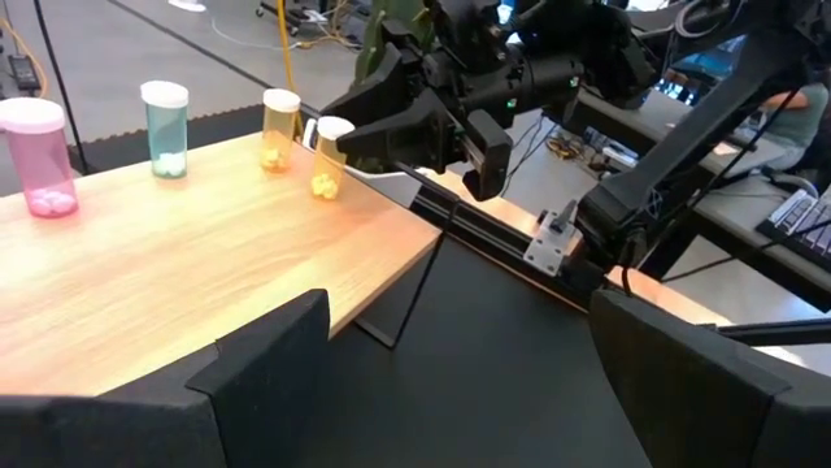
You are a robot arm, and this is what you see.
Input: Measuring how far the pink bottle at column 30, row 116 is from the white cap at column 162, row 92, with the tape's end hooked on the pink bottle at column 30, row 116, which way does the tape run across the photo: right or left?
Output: right
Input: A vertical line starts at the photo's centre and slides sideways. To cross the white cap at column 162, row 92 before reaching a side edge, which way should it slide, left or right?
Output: left
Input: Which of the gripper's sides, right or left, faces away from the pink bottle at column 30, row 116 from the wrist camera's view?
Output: right
